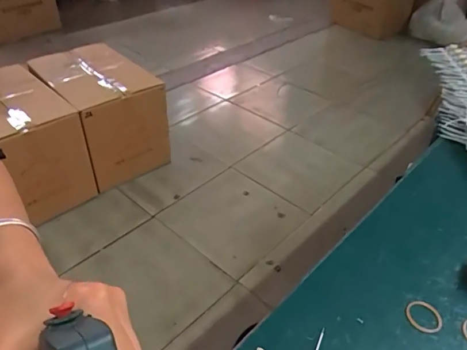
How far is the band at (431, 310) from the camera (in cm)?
35.8
